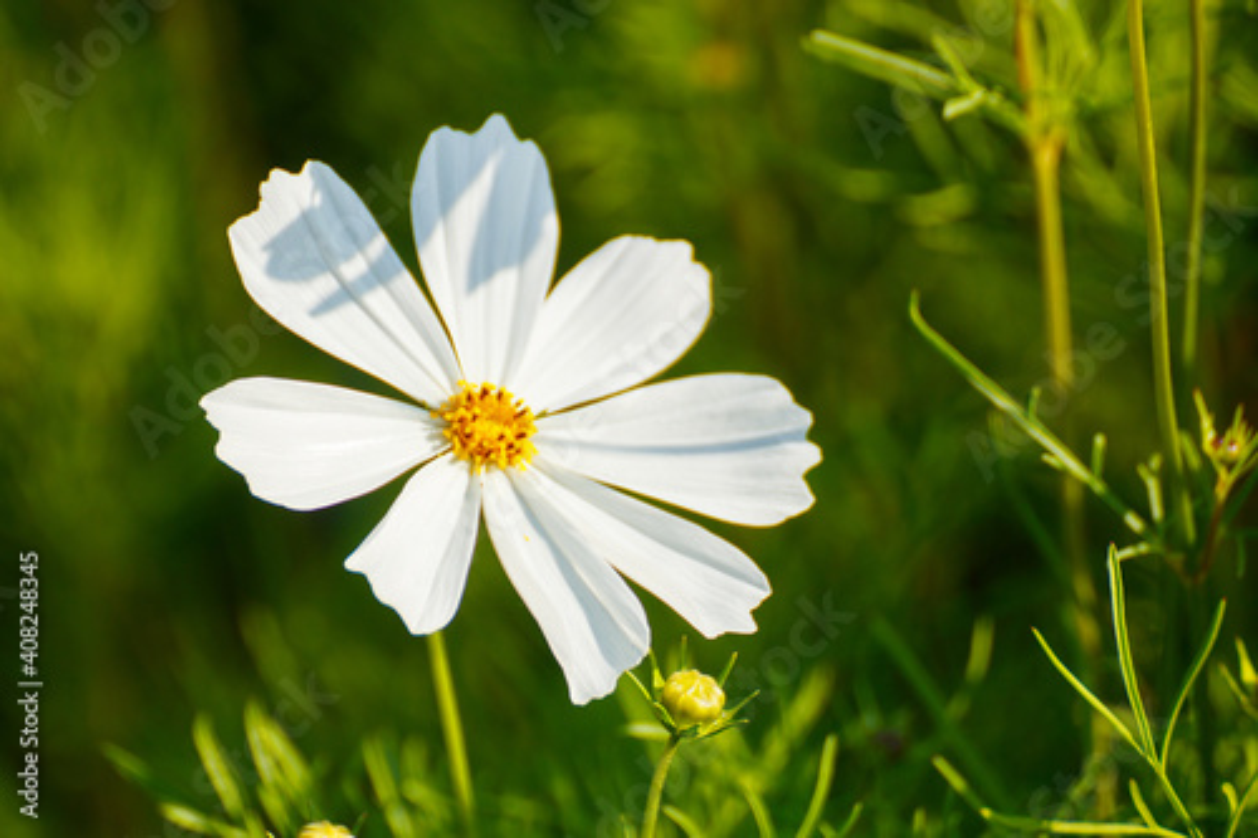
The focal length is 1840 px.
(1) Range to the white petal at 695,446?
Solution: 220 millimetres.
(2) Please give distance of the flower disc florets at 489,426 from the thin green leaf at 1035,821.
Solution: 80 millimetres.
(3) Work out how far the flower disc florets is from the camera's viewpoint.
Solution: 218 millimetres.
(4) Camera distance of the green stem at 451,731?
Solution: 204 millimetres.
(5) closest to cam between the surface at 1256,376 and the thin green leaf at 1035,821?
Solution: The thin green leaf at 1035,821.
